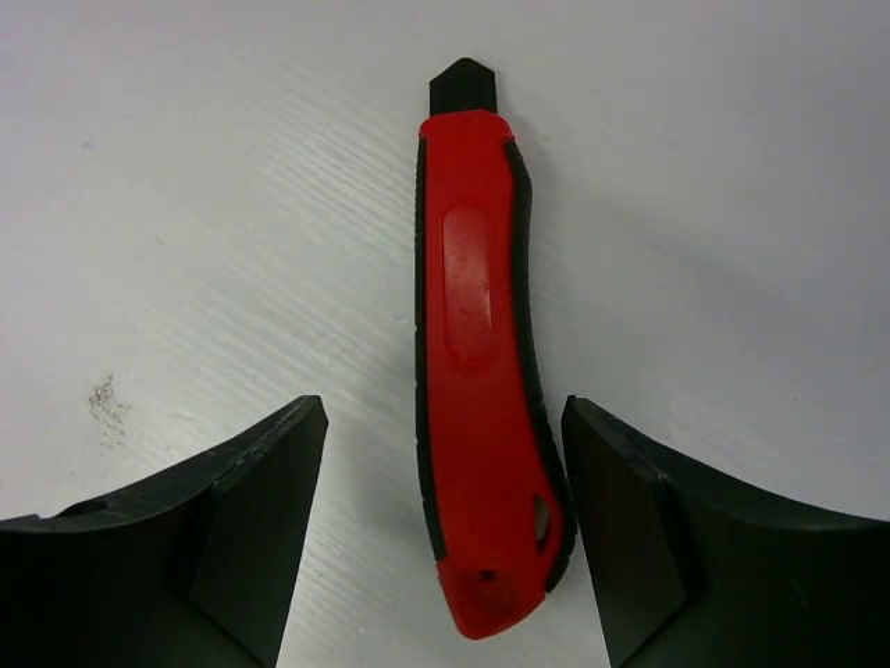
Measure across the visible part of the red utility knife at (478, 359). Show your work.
Physical size ≈ 15.7 cm
Opposite edges: (441, 74), (513, 623)
Size in the image = √((513 − 441)² + (623 − 74)²) = 554 px
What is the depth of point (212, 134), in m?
0.182
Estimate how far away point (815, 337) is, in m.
0.151
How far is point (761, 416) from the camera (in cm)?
15.2
